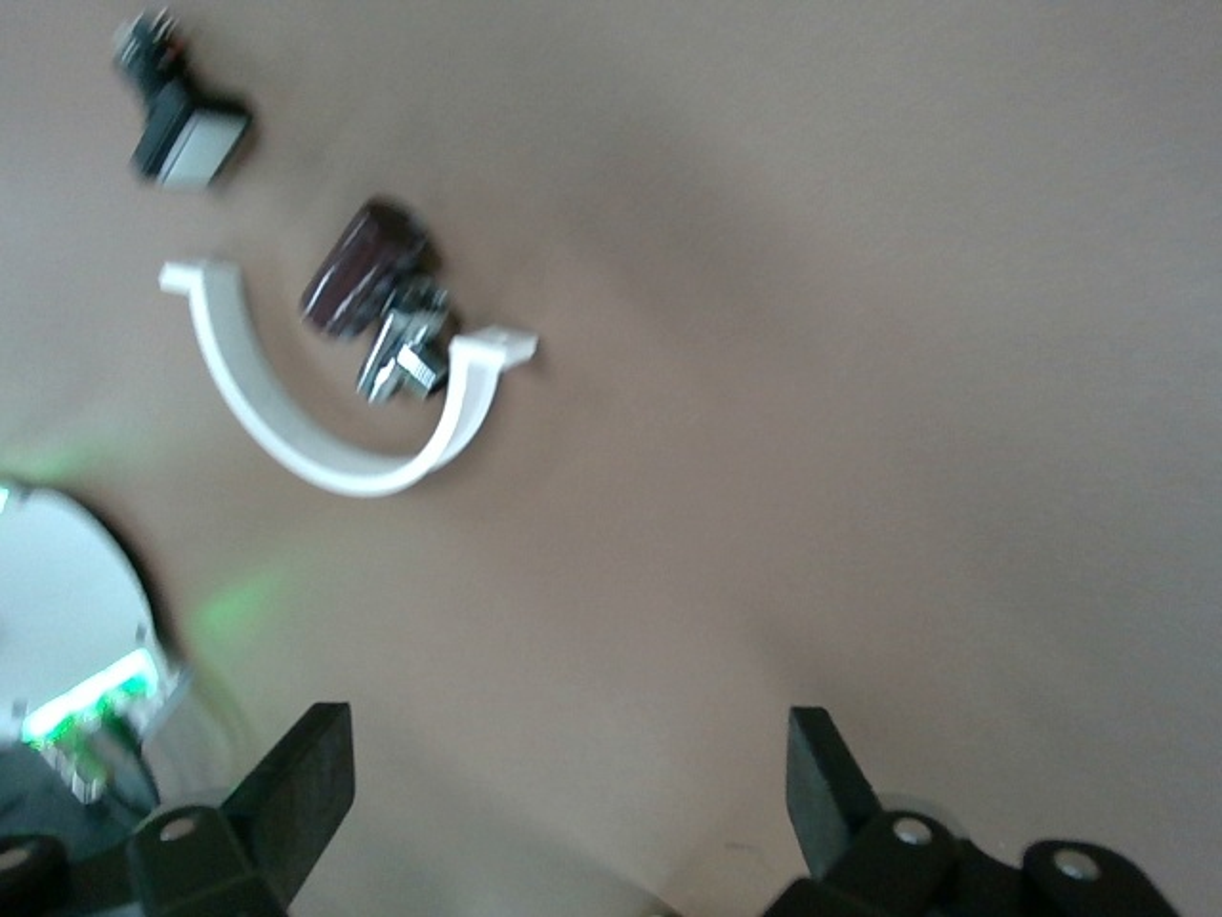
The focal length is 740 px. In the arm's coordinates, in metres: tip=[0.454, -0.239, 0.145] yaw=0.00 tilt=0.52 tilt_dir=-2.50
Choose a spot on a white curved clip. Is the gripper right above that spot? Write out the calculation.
White curved clip: at (281, 428)
Going straight down, the gripper lands at: (748, 487)
Error right in the image ≈ -0.236 m
Error up in the image ≈ 0.000 m
Image right, in the arm's axes = (cos(yaw), sin(yaw)) = (cos(0.00), sin(0.00)) = (1.000, 0.000)
Image up, in the arm's axes = (-sin(yaw), cos(yaw)) = (0.000, 1.000)
Move = error right × image right + error up × image up = -0.236 × (1.000, 0.000) + 0.000 × (0.000, 1.000) = (-0.236, 0.000) m
Goal = tip + move = (0.454, -0.239) + (-0.236, 0.000) = (0.218, -0.239) m
Length of the move = √((-0.236)² + 0.000²) = 0.236 m
Lined up (within 0.02 m)? 0.236 ≥ 0.02, so no
